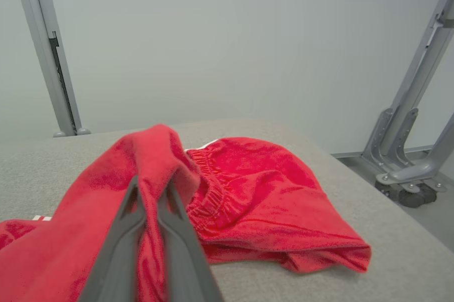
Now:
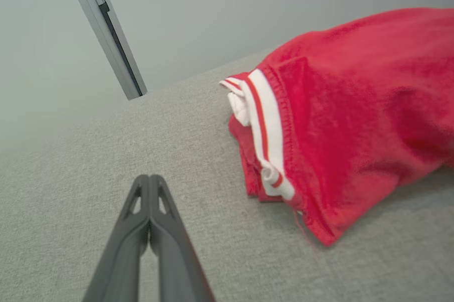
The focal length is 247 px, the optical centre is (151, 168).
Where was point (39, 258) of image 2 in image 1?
out of view
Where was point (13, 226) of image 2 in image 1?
out of view
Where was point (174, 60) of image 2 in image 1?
[112, 107]
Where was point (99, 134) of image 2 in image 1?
[10, 171]
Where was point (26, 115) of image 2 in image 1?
out of view
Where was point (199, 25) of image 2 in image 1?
[139, 83]
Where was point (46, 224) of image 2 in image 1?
out of view
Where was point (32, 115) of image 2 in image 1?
out of view
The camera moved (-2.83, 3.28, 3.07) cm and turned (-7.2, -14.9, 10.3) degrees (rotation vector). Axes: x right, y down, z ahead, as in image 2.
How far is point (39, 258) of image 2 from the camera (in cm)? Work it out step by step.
Match in image 1: out of view, so can't triangulate
Depth ≈ 20.9 cm
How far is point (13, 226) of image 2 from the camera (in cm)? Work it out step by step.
Match in image 1: out of view, so can't triangulate
Depth ≈ 25.6 cm
